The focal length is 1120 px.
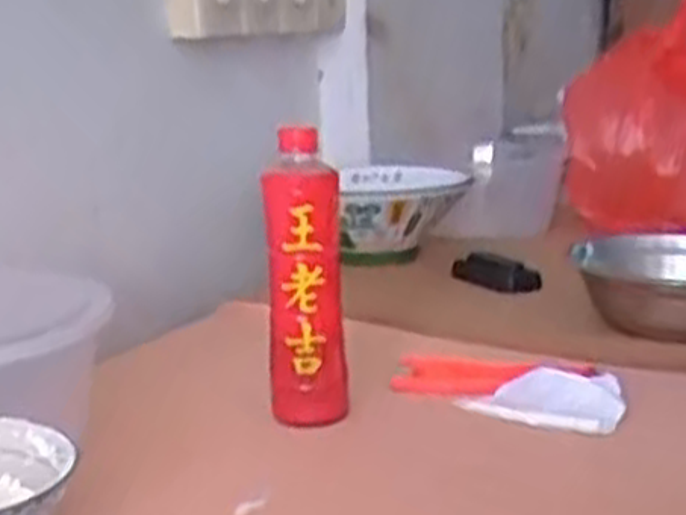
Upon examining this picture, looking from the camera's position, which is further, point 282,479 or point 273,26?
point 273,26

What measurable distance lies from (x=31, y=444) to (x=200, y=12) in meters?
0.70

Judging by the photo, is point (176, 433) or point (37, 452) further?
point (176, 433)

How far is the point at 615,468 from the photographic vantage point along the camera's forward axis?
0.90m

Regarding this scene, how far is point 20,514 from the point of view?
608 millimetres

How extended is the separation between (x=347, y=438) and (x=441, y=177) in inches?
24.48

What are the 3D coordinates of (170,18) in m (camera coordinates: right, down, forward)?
(-0.195, -0.269, 1.266)

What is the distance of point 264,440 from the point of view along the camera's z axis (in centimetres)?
94.1

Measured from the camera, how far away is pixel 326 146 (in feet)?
5.28

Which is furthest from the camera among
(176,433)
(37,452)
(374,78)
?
(374,78)

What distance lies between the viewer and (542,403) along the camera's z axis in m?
0.88

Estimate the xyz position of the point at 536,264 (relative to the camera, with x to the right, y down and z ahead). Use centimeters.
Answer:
(21.9, 0.8, 127.5)

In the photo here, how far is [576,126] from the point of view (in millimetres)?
1572

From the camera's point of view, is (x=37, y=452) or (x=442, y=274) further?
(x=442, y=274)

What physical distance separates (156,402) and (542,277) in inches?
17.97

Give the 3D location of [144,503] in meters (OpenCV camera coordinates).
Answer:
(-0.178, 0.221, 0.999)

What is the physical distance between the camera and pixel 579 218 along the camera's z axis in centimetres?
172.1

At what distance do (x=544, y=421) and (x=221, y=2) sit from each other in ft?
2.13

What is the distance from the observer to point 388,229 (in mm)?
1329

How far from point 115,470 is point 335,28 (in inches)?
25.95

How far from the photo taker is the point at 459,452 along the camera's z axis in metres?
0.90

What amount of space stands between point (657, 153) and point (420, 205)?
34.6cm

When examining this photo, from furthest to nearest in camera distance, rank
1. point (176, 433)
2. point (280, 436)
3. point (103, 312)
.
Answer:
point (176, 433), point (280, 436), point (103, 312)
